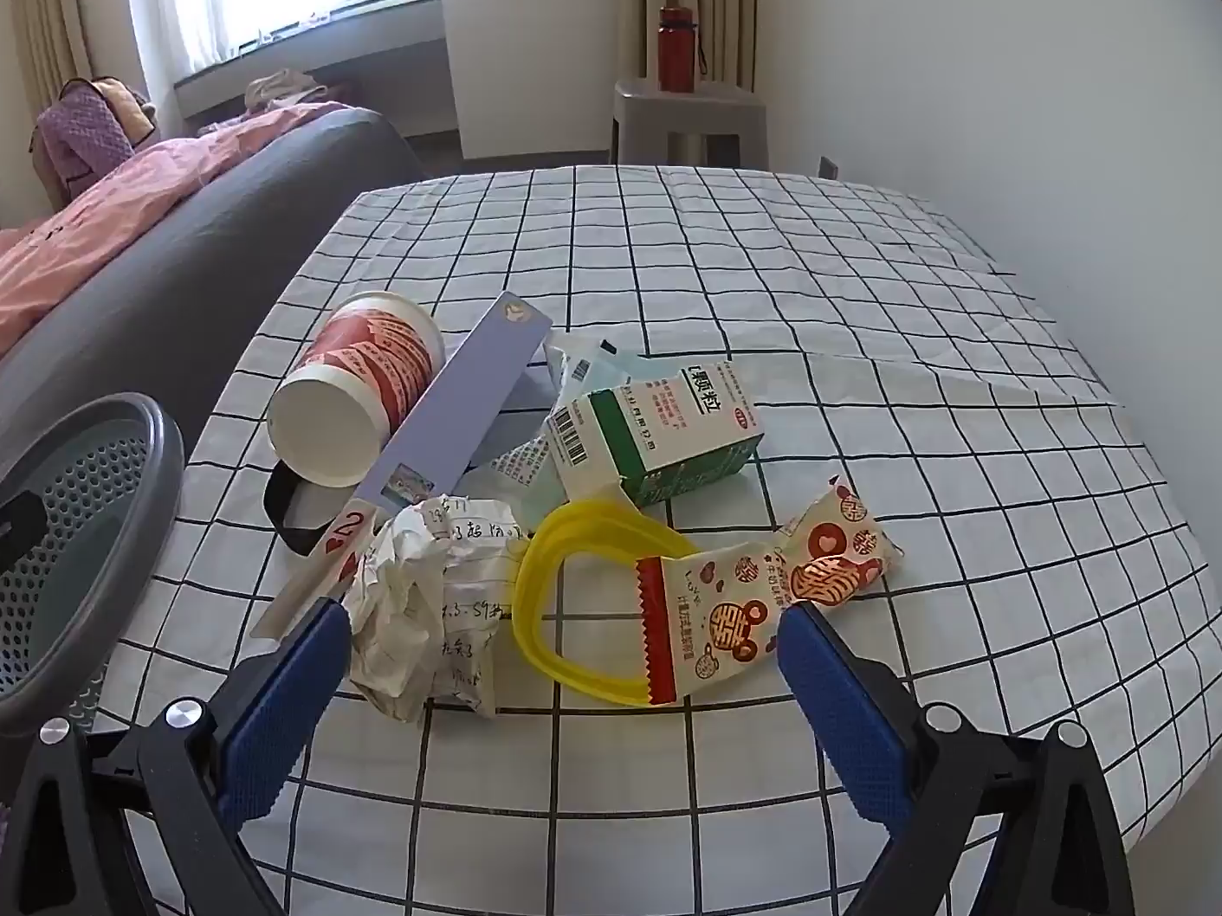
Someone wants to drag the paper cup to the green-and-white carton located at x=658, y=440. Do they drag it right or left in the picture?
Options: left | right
right
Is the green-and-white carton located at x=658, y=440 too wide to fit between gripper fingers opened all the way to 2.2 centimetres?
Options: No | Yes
Yes
